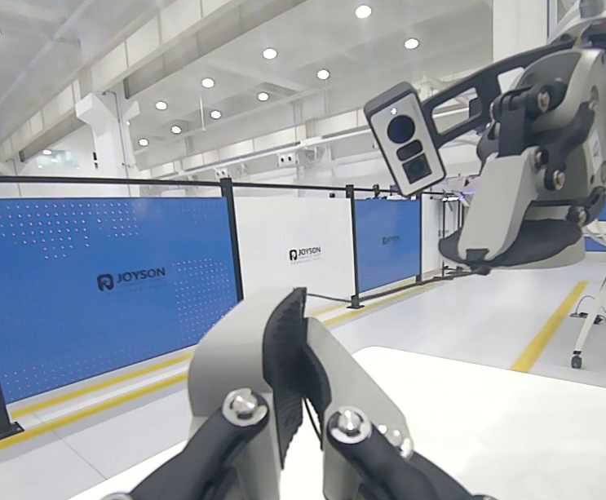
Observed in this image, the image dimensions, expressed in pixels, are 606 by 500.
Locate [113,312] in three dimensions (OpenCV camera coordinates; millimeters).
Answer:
(-983, 320, 1972)

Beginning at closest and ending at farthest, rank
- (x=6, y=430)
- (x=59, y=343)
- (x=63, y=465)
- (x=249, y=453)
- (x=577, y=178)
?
(x=249, y=453)
(x=577, y=178)
(x=63, y=465)
(x=6, y=430)
(x=59, y=343)

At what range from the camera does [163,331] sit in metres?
2.177

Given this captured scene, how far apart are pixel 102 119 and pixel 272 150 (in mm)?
2300

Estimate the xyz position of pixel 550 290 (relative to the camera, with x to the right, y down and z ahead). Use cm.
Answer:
(217.5, 35.5, 341.6)

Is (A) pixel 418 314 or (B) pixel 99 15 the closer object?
(A) pixel 418 314

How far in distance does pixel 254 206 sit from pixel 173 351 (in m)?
1.099

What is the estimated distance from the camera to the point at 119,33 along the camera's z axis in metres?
4.692

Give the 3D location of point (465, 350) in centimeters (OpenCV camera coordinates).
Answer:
(96.3, 59.0, 226.0)

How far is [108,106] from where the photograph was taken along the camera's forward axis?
215.91 inches

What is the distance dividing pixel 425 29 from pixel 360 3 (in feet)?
2.716

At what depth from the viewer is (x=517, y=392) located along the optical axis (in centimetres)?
53.7

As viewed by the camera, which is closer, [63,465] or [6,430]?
[63,465]

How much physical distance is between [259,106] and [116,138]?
6.603 feet

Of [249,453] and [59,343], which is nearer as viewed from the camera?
[249,453]

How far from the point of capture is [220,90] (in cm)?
578.0

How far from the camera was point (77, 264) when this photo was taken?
1.856 metres

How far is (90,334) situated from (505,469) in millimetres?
1988

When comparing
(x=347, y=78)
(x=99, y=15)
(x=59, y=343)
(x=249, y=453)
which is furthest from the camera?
(x=347, y=78)

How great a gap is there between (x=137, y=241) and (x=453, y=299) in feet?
8.714

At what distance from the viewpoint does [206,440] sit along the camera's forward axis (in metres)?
0.078

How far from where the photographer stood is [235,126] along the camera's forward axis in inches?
230.80

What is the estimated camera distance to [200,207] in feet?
7.826
